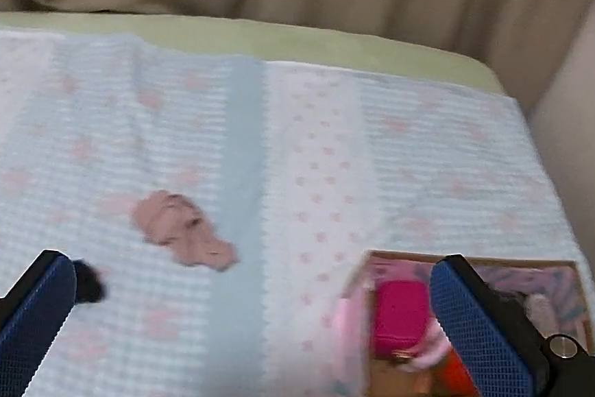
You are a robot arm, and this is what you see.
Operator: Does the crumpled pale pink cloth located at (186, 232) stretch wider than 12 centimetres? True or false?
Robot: False
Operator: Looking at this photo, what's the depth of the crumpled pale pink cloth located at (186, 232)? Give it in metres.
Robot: About 0.511 metres.
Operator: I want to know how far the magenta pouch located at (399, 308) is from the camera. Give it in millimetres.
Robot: 403 millimetres.
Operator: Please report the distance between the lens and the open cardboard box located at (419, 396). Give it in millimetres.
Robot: Somewhere near 371 millimetres.
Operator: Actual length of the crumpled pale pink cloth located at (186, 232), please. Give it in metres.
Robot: 0.135 metres.
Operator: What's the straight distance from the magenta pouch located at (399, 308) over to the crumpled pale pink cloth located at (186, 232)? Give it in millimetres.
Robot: 271 millimetres or so.
